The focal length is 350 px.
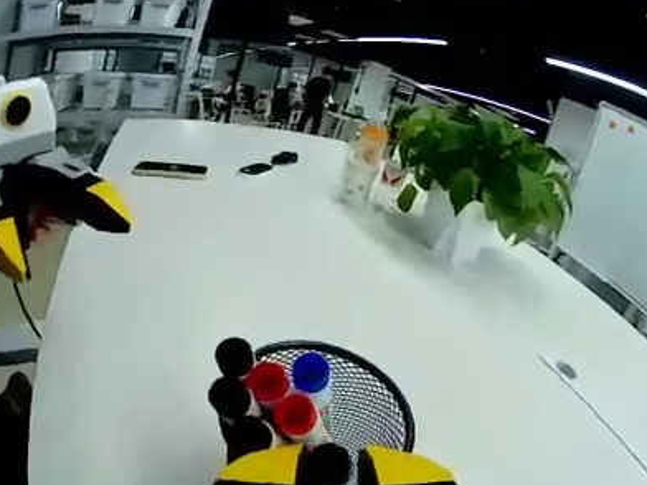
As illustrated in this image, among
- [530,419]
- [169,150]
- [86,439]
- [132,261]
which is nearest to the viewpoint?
[86,439]

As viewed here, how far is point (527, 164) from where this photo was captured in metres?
0.52

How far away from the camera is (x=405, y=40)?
184.50 inches

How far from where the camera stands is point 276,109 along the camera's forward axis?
5439mm

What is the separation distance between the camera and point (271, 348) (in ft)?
0.54

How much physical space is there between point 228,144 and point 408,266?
810 millimetres

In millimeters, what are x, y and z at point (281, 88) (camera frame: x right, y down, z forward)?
(-688, -2612, 5426)

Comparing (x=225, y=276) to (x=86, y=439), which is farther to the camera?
(x=225, y=276)

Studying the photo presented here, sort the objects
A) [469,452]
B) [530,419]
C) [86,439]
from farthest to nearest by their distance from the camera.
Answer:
[530,419], [469,452], [86,439]

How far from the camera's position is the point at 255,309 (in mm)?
348

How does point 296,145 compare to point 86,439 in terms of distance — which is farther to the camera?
point 296,145

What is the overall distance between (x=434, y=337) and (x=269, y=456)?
34.2cm

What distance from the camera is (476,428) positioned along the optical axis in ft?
0.87

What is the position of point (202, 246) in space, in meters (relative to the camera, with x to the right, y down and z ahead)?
(-0.159, 0.003, 0.439)

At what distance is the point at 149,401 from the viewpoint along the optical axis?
0.21m

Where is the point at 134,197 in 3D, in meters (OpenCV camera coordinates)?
(-0.325, -0.088, 0.538)

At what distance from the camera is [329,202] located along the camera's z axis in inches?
30.21

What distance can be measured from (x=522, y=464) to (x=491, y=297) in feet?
1.15

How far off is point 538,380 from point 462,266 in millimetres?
308

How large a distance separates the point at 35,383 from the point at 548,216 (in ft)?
2.34

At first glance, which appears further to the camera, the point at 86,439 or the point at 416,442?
the point at 416,442

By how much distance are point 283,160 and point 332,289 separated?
661mm

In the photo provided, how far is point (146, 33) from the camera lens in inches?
64.76
